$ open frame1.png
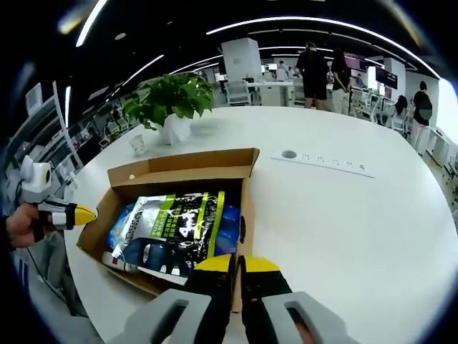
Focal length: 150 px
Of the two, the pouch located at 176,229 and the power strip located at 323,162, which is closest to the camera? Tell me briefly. The pouch, it seems.
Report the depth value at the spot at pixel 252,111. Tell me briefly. 31.0 inches.
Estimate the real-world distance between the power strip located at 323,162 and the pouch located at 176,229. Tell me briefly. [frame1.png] 14.2 inches
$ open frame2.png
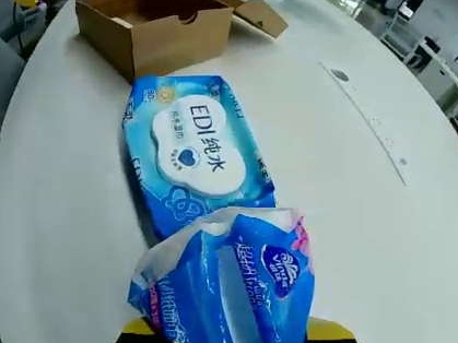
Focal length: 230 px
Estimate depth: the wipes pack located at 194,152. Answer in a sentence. I'd say 7.6 inches.
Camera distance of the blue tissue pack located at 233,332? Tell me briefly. Depth: 2.4 inches.
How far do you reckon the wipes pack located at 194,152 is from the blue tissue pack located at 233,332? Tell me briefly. roughly 5.9 inches
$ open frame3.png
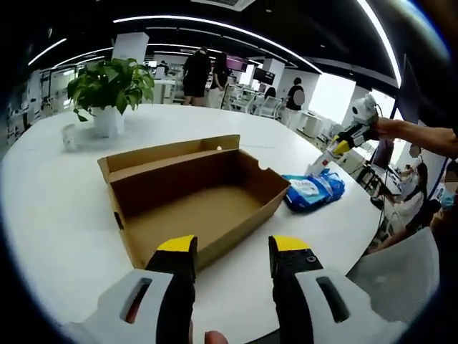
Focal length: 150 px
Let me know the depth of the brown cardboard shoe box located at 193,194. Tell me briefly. 12.6 inches or so.
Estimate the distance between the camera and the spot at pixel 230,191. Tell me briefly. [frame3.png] Depth: 14.1 inches.
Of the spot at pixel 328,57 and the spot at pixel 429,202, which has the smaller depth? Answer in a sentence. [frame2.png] The spot at pixel 429,202 is nearer.
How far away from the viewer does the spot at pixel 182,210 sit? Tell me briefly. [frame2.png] Roughly 6.7 inches from the viewpoint.
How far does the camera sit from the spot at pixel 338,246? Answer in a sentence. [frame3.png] The depth is 10.8 inches.
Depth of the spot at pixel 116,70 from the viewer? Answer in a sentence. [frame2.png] The depth is 11.4 inches.
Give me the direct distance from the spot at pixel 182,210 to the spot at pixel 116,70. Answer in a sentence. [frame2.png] I'd say 10.0 inches.
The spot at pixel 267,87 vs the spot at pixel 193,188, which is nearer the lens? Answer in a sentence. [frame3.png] The spot at pixel 193,188 is nearer.
